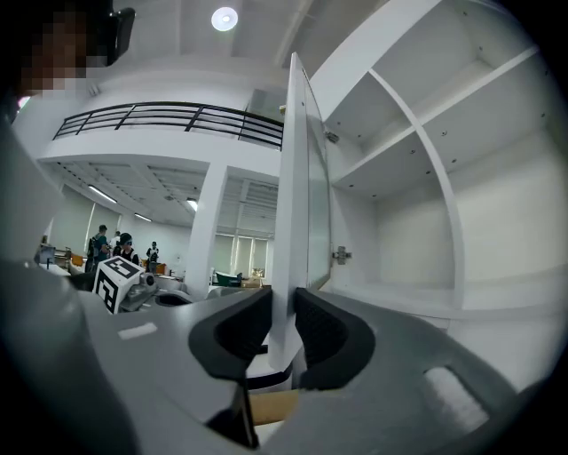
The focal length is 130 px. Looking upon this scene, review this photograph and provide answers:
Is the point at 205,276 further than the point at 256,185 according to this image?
No

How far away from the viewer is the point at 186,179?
2.043 m

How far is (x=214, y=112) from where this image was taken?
1.710 meters

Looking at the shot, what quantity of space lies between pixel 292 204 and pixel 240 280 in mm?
5851

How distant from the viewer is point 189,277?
1.075 meters

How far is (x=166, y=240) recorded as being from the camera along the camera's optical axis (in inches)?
165.00

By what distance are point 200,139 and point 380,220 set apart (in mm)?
2000

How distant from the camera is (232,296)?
8.8cm

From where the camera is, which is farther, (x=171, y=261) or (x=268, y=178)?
(x=171, y=261)

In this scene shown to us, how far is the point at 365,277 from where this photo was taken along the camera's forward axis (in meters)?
0.380

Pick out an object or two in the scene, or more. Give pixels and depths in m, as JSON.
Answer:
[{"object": "door", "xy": [295, 177], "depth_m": 0.118}]

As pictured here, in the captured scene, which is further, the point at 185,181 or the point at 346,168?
the point at 185,181

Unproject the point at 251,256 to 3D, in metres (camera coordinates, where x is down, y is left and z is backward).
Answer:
(1.420, 1.473, -5.771)

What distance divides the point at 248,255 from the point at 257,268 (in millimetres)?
739

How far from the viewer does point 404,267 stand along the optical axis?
1.126ft

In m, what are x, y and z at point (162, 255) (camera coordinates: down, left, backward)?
(1.197, 4.687, -4.048)

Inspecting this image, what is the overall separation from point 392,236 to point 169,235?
245.46 inches

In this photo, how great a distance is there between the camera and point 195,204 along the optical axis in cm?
253.7
